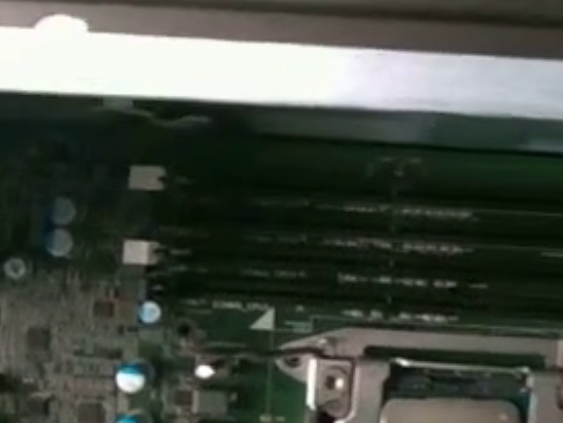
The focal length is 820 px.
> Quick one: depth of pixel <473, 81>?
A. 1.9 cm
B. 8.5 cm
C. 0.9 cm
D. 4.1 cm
B.
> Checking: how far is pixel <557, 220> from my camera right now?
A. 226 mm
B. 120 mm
A.
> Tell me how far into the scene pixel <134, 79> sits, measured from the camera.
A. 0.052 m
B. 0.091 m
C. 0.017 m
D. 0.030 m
B.
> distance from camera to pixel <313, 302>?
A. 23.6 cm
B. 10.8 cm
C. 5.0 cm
A.
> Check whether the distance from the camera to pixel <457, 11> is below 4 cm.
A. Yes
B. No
B.
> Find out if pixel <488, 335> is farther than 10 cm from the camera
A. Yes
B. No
A.
